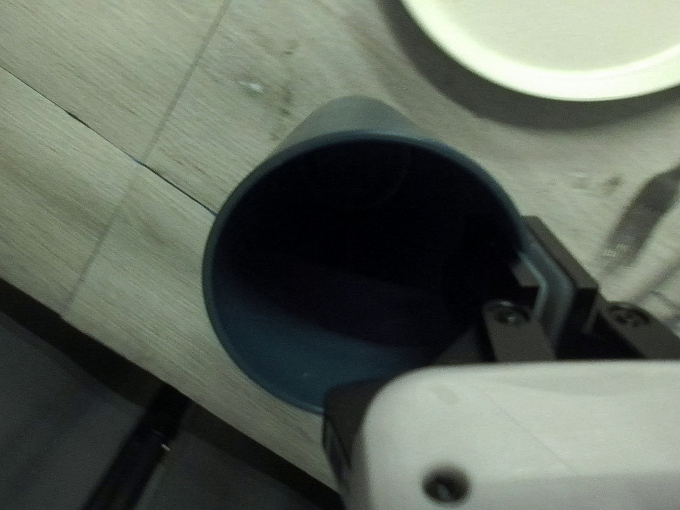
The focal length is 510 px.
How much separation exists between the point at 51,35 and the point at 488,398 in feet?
1.257

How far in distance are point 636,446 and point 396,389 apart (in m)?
0.032

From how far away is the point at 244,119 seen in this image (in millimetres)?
348

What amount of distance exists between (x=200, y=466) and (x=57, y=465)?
12.6cm

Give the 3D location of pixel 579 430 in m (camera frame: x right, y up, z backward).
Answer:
(0.033, -0.024, -0.074)

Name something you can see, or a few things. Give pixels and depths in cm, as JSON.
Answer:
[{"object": "cup", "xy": [265, 350], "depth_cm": 16.0}]

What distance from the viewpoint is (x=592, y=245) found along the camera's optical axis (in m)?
0.361

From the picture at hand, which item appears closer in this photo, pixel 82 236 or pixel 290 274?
pixel 290 274

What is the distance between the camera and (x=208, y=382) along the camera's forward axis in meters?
0.428

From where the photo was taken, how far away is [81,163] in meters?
0.369

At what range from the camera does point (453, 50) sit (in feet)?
0.997

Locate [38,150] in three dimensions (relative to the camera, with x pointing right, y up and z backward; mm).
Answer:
(-228, 79, -368)

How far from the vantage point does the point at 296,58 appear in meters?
0.332

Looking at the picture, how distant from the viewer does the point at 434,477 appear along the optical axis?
0.225 feet

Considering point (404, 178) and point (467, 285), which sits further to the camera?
point (404, 178)

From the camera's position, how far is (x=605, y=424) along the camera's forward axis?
75 millimetres

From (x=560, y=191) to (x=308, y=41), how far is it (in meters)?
0.193

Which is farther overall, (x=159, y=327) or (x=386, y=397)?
(x=159, y=327)
